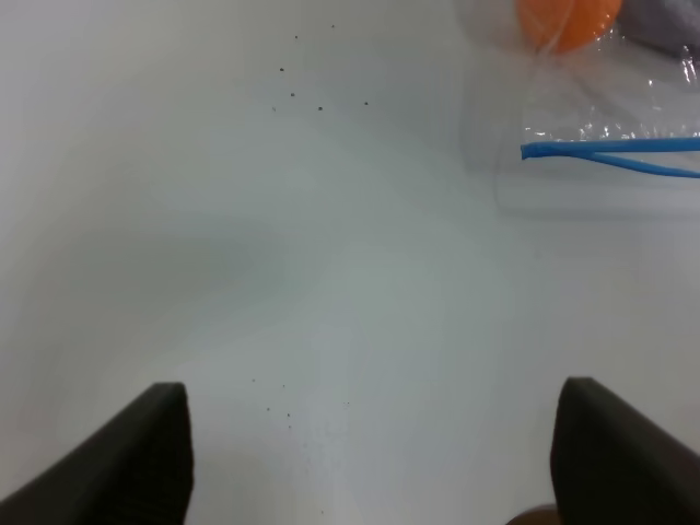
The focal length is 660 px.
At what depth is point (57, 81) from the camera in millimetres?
467

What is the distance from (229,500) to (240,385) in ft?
0.19

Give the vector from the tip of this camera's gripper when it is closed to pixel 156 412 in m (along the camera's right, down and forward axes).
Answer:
(-0.035, -0.007, -0.017)

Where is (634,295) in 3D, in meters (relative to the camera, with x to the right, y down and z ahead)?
(0.166, 0.017, 0.397)

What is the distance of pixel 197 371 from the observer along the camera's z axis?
361 mm

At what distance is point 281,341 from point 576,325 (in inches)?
6.70

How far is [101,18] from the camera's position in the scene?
1.649 feet

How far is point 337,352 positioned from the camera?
1.214 feet

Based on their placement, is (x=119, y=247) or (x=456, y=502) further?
(x=119, y=247)

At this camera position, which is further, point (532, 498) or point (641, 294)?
point (641, 294)

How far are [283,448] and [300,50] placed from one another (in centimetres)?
29.5

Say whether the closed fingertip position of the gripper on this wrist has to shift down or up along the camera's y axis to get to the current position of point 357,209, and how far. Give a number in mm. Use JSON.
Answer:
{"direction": "up", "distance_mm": 67}

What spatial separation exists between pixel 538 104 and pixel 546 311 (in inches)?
6.59

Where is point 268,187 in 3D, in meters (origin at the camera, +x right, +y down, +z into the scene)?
(-0.056, -0.051, 0.427)

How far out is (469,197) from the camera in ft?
1.41

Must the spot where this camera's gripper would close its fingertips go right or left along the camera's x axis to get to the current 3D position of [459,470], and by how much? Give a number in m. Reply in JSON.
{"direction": "right", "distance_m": 0.049}

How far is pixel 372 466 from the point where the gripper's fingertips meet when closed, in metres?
0.23

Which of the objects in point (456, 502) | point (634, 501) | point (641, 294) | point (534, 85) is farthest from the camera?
point (534, 85)

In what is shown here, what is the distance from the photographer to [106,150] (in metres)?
0.44

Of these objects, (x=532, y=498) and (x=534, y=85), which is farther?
(x=534, y=85)

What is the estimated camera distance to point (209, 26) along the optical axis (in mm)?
503

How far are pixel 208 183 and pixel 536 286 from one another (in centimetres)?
21.5

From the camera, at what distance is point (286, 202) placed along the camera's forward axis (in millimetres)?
422

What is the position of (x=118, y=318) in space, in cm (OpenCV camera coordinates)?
(-13.3, 2.9, 37.5)

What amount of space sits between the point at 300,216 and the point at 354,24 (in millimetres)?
183

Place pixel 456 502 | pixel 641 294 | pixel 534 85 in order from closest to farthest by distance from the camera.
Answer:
pixel 456 502 → pixel 641 294 → pixel 534 85

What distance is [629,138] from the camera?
0.46 meters
